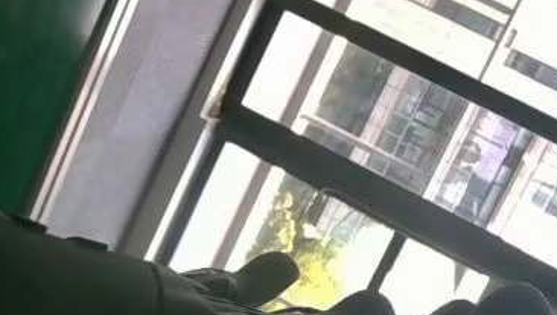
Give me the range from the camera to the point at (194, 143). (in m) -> 2.421 m
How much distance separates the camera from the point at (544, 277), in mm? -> 2248 mm
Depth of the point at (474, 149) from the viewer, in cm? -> 235.2 cm
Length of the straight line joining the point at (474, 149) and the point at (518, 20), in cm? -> 50.3 cm
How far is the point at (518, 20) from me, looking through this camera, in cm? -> 229.6 cm
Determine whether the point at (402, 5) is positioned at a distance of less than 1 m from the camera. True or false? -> false
